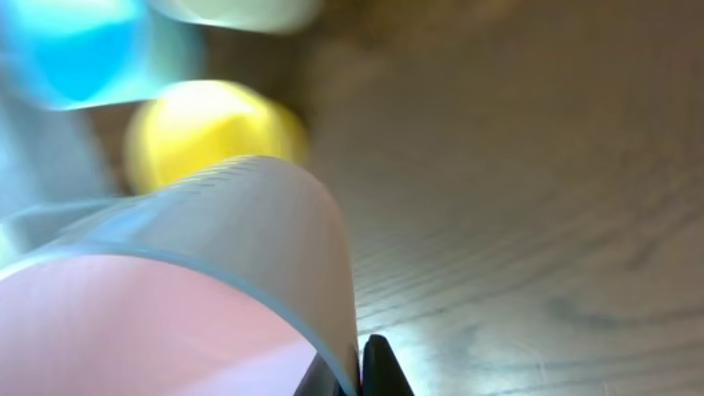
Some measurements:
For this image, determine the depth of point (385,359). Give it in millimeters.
about 82 mm
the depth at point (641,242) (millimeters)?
about 278 mm
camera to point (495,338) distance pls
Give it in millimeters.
about 304 mm
